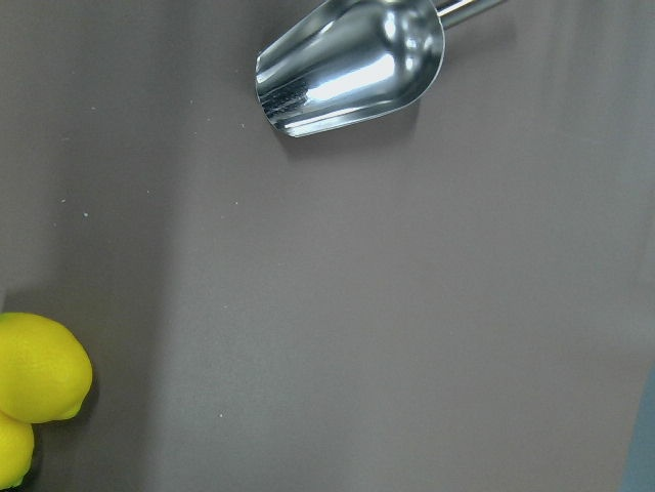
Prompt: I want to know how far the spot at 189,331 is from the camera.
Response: I'd say 393 millimeters.

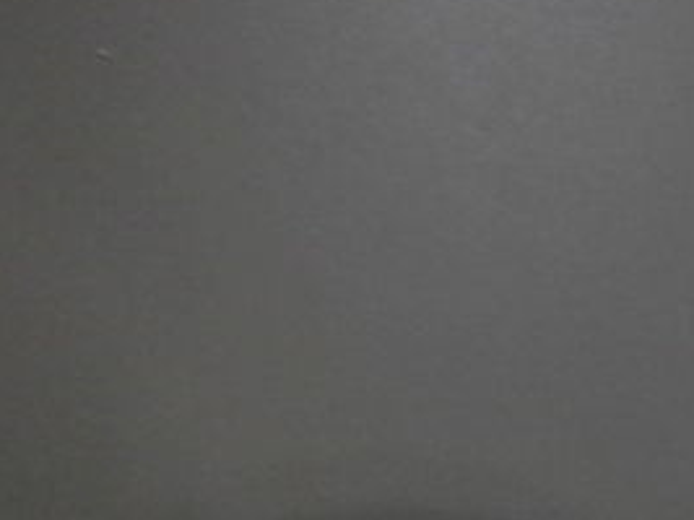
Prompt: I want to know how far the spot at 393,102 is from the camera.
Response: I'd say 310 millimeters.

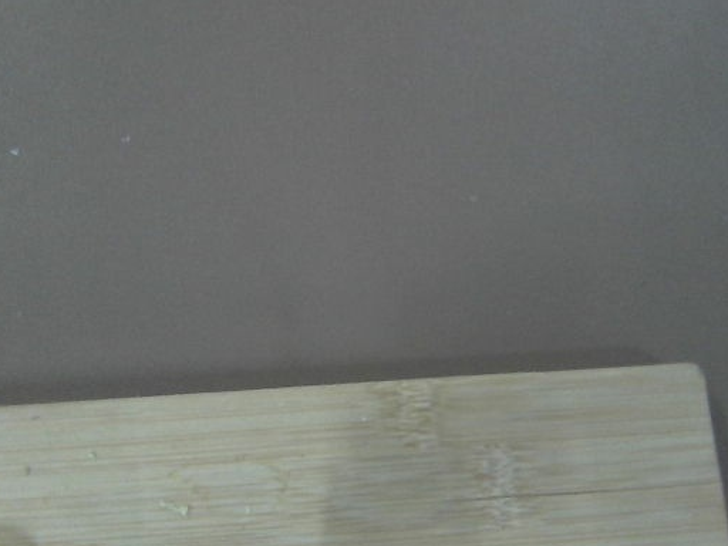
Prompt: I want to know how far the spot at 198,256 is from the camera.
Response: I'd say 212 millimeters.

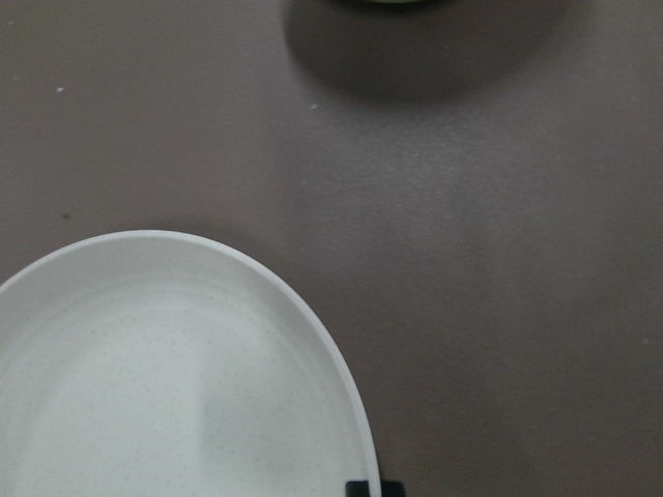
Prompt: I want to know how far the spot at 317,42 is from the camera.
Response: I'd say 226 millimeters.

